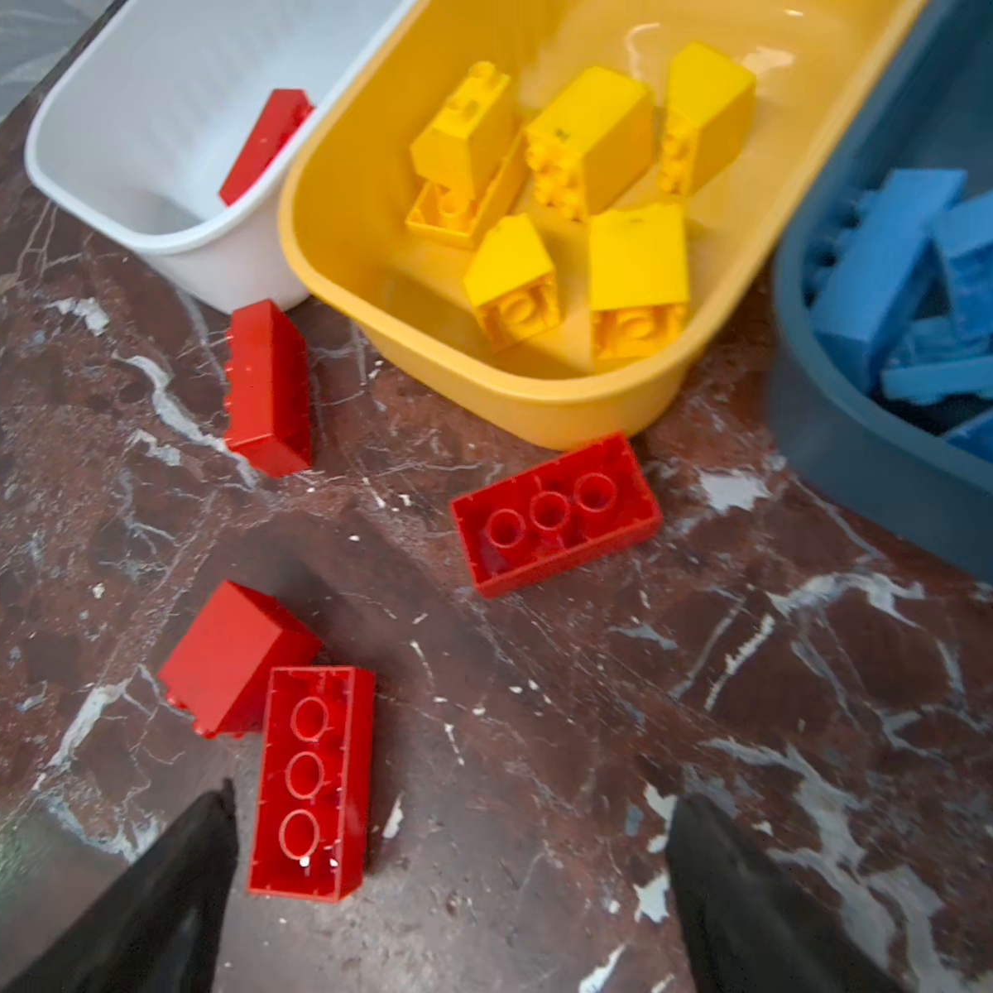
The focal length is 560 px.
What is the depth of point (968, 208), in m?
0.156
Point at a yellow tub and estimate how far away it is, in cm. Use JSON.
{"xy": [815, 50], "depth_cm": 23.8}
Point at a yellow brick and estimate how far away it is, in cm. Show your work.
Position in the image: (589, 139)
Opposite edges: (552, 103), (632, 183)
Size in pixels = √((632 - 552)² + (183 - 103)²) = 113 px
True size ≈ 4.5 cm
Distance = focal length × true size / size in pixels = 560 × 4.5 / 113 = 22.3 cm
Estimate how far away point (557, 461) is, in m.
0.191
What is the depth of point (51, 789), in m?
0.229
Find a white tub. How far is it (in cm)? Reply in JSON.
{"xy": [147, 115], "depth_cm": 30.6}
